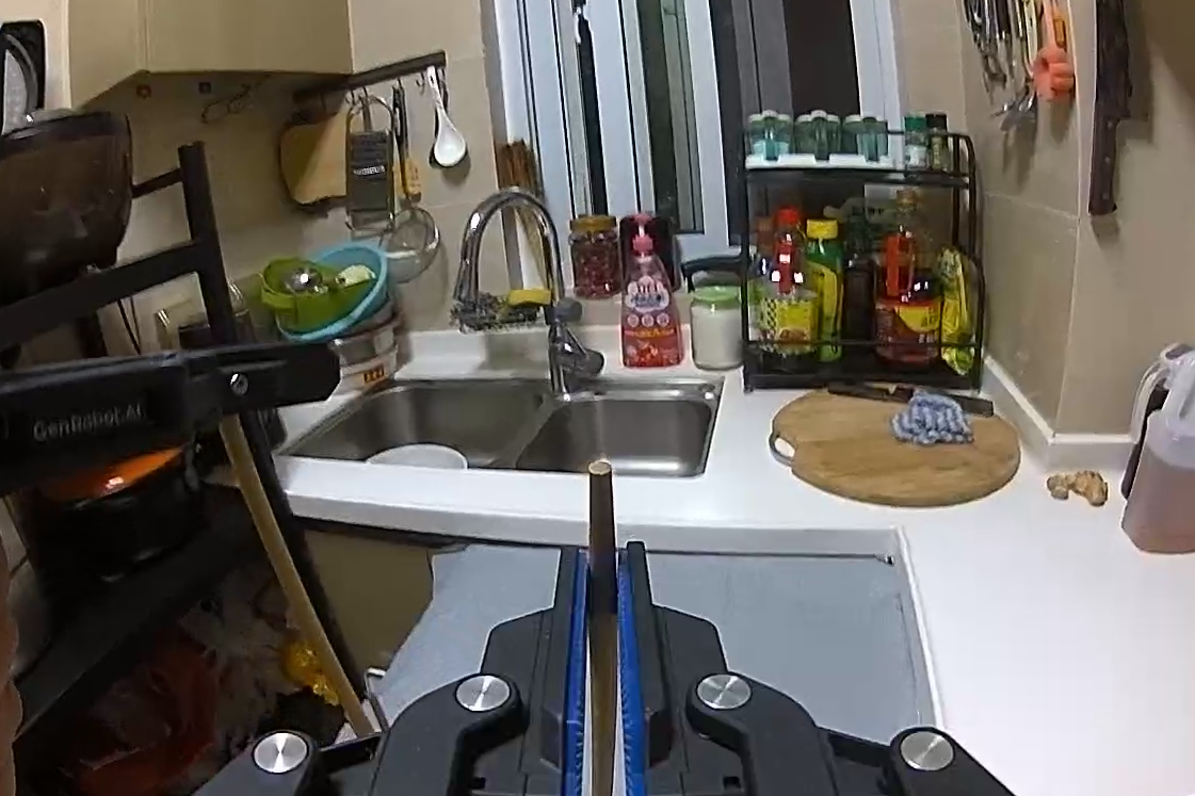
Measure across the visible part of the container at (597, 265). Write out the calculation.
Actual span ≈ 16.0 cm
Opposite edges: (592, 216), (599, 299)
Span in pixels = √((599 - 592)² + (299 - 216)²) = 83 px
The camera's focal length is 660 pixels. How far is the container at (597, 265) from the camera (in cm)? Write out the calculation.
Distance = focal length × actual span / span in pixels = 660 × 16.0 / 83 = 127.2 cm
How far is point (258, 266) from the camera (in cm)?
123.8
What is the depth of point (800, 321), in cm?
100.1
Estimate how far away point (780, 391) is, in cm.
103.1
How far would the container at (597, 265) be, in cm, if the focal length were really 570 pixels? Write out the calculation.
Distance = focal length × actual span / span in pixels = 570 × 16.0 / 83 = 109.9 cm
